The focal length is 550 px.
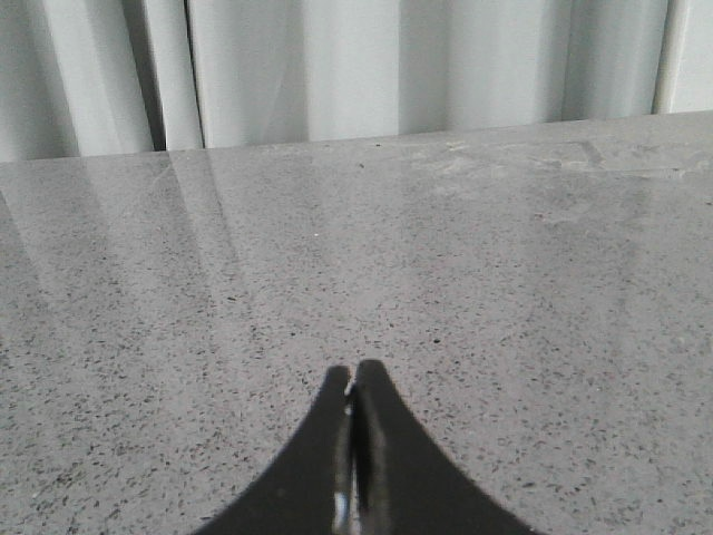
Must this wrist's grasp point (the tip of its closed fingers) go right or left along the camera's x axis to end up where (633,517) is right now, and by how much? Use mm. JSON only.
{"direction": "right", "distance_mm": 88}

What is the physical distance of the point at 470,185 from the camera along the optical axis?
18.74 inches

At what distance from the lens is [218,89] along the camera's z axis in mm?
620

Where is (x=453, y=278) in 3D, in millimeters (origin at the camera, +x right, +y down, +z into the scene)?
(61, 14, 329)

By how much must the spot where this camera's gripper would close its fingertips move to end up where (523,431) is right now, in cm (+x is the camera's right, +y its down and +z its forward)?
(6.3, 3.7, 9.9)

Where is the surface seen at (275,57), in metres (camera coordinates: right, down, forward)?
(-0.088, -0.225, 0.630)

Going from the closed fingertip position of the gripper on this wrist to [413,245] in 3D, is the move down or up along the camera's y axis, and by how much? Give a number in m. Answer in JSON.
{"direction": "up", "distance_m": 0.038}

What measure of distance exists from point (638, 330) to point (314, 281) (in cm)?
17.7

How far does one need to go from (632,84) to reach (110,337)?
0.613 metres

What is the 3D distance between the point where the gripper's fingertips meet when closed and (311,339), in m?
0.168

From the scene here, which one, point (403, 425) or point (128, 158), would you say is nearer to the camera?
point (403, 425)

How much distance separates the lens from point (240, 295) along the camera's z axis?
1.075 ft

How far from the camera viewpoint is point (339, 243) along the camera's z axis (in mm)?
385

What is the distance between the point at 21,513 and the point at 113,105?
0.522m

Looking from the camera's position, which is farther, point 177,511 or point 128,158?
point 128,158

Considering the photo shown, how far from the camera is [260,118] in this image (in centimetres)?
65.2

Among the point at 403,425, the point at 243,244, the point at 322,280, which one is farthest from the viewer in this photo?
the point at 243,244

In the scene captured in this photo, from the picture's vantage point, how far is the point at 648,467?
19.6cm

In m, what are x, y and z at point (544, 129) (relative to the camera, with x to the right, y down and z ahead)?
(0.215, -0.140, 0.621)

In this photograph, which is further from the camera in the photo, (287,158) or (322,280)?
(287,158)

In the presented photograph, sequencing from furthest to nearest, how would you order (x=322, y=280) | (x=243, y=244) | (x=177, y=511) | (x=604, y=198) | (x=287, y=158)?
(x=287, y=158) → (x=604, y=198) → (x=243, y=244) → (x=322, y=280) → (x=177, y=511)

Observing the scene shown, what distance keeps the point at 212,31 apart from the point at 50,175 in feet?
0.754

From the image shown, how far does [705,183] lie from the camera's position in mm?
439

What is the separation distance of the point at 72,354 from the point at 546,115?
22.85 inches

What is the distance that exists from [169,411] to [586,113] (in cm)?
61.0

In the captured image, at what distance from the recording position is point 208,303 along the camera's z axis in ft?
1.056

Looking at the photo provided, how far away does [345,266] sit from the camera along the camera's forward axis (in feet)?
1.157
